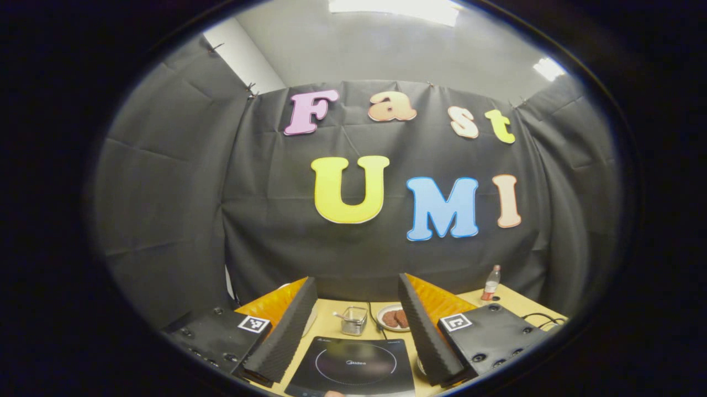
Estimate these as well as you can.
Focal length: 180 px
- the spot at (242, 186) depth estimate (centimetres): 84
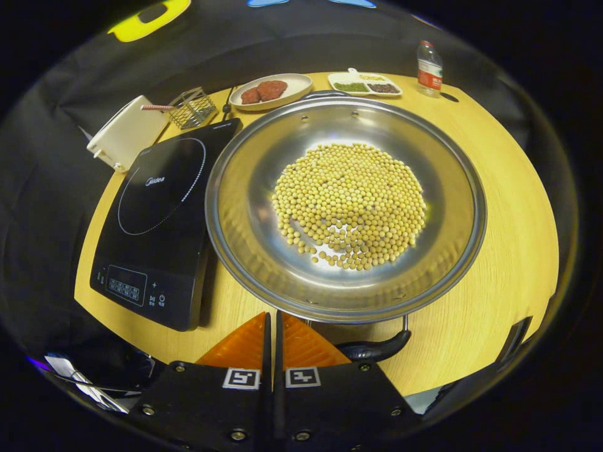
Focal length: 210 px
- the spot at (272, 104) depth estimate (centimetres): 33
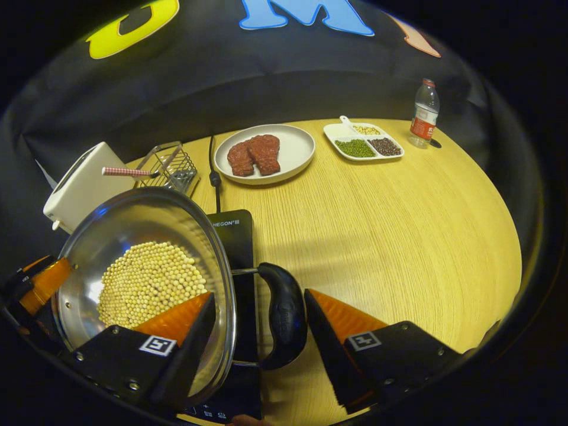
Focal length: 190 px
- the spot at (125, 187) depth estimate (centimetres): 31
